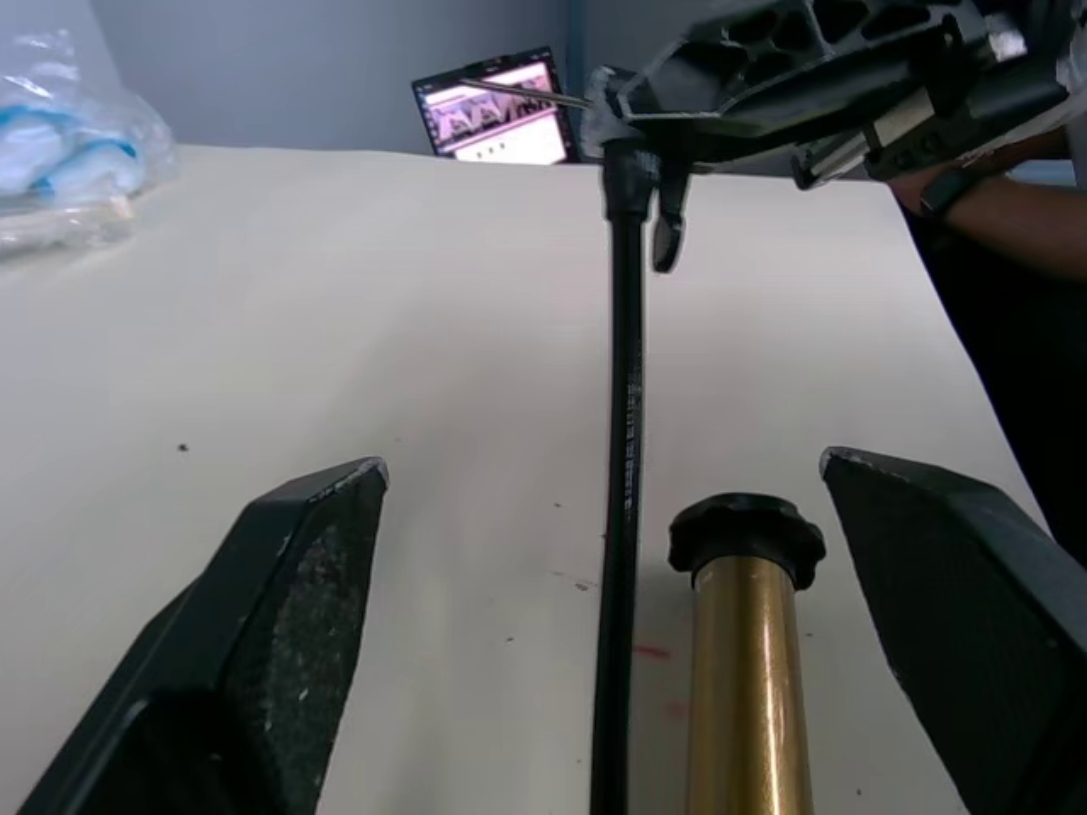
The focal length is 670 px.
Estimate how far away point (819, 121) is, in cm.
13.1
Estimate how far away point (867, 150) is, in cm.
14.7
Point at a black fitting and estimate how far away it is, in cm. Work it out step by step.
Location: (734, 525)
Endpoints: (670, 528), (825, 548)
Size in pixels = sqrt((825 - 670)**2 + (548 - 528)**2) = 156 px
Physical size ~ 4.2 cm
Depth = focal length * physical size / size in pixels = 670 * 4.2 / 156 = 18.0 cm
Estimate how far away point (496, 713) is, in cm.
18.0
